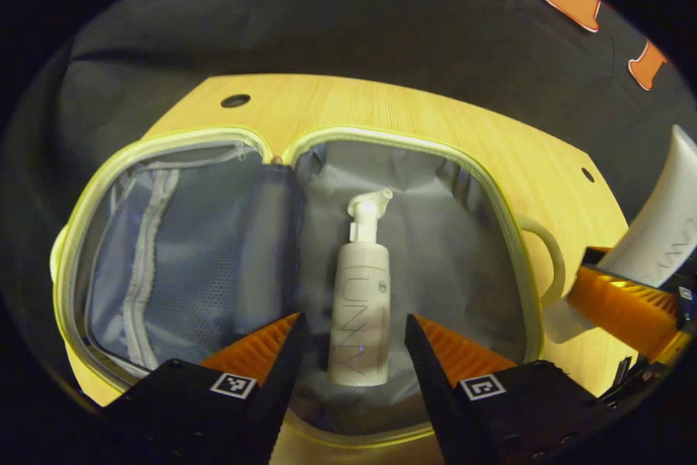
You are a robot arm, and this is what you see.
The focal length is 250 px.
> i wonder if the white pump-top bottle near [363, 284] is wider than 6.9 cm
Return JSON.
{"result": false}
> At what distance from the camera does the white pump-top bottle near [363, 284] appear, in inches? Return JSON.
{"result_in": 7.7}
